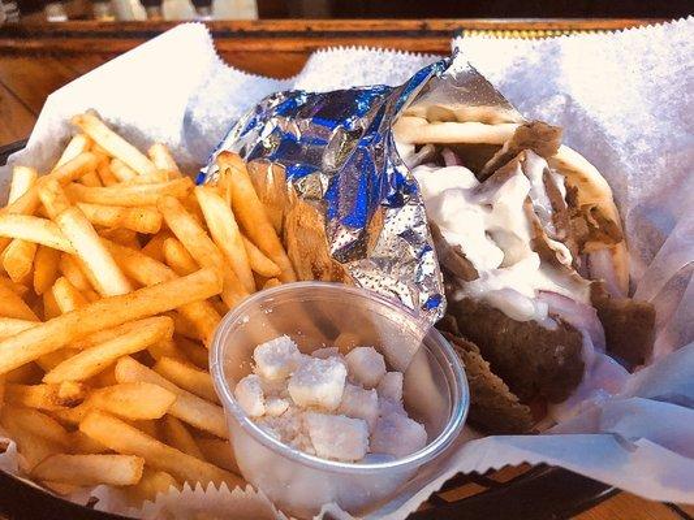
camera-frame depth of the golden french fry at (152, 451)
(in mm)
349 mm

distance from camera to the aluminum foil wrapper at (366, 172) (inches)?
16.0 in

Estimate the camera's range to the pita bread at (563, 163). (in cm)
43.1 cm

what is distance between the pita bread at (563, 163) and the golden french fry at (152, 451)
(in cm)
19.9 cm

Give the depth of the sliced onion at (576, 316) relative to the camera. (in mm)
399 mm

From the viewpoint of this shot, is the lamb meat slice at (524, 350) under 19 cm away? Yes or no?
No

